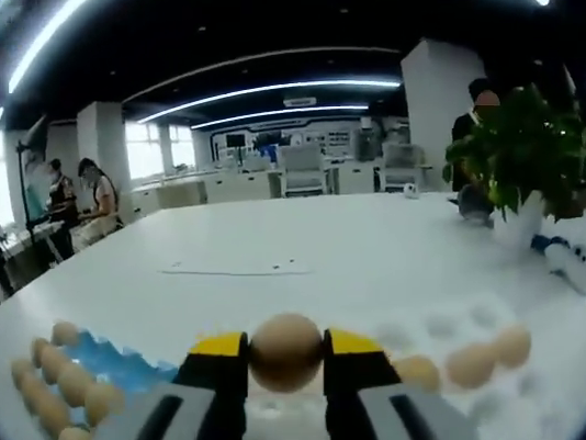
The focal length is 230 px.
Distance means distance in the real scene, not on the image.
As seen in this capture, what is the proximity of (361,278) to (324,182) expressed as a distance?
2.177 metres

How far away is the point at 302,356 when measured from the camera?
8.8 cm

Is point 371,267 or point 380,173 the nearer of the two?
point 371,267

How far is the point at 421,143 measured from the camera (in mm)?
2807

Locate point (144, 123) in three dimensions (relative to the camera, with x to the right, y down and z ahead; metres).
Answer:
(-3.700, -2.454, 4.523)

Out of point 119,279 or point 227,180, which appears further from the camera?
point 227,180

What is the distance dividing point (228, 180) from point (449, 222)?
235.4 centimetres

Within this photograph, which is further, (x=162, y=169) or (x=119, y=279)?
(x=162, y=169)

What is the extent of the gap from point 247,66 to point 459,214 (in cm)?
413.0

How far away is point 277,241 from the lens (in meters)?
0.494

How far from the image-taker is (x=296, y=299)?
28.8 centimetres

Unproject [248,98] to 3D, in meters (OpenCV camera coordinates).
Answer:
(-1.085, -3.044, 5.091)

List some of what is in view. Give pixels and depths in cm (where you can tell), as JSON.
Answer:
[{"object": "white tray", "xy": [448, 326]}, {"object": "blue egg tray", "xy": [108, 357]}, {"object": "brown egg", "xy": [285, 350], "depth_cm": 9.0}]

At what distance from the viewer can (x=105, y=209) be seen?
160.6 cm

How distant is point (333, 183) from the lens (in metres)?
2.592

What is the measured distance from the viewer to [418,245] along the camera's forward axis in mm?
402

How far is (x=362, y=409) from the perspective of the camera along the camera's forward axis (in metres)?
0.044

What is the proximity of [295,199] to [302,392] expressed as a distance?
0.810 m
